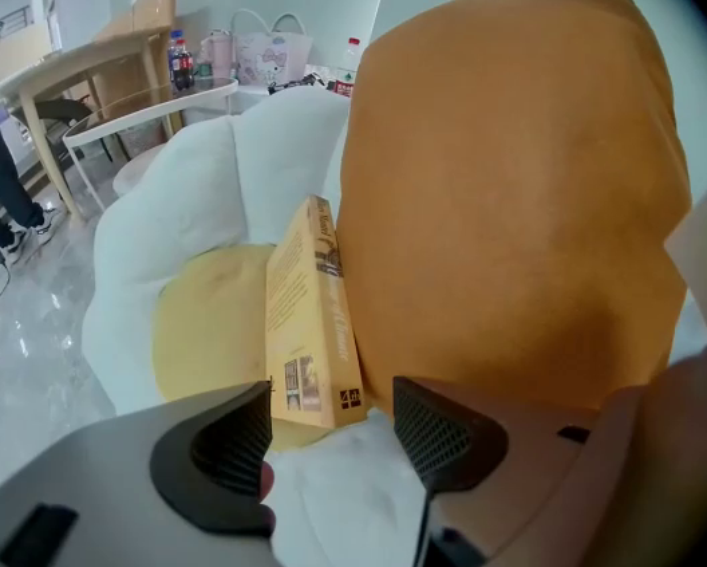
Give me the range from the camera to the spot at pixel 213,323. Report lengths in meters. 0.259
At what distance from the camera does the spot at pixel 367,350 appear? Report lengths in meters. 0.159
does the spot at pixel 146,327 sit closer to the lens than the book at 307,322 does no
Give the 3D distance separating the yellow seat cushion at 213,327 and the book at 307,322. Report lengths in meters. 0.187
which of the spot at pixel 230,161 and the yellow seat cushion at 213,327 does the camera see from farther away spot at pixel 230,161
Give me the depth of the spot at pixel 184,291. Report lengths in meters. 0.269
From the camera's point of view, is the spot at pixel 251,134 or the spot at pixel 368,432 farther away? spot at pixel 251,134
